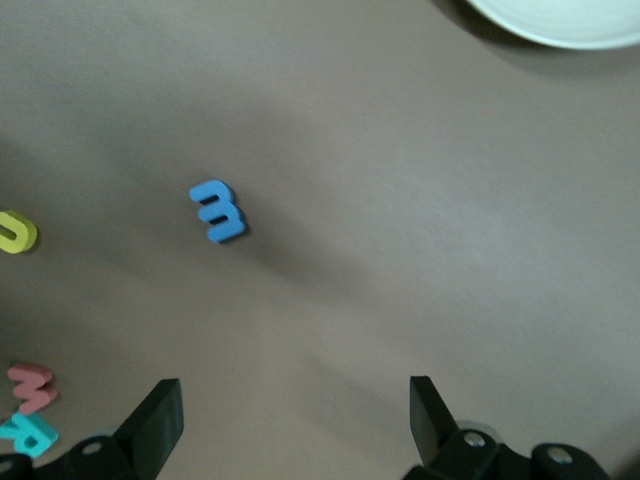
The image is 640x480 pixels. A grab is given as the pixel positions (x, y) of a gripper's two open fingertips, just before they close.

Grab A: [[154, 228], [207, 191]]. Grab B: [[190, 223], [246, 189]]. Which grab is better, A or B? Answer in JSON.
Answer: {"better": "B", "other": "finger_hits_object"}

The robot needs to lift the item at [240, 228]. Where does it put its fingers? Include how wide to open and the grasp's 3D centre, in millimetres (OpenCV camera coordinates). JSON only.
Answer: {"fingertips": [[187, 221], [252, 196]], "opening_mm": 46, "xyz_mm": [-66, -21, 248]}

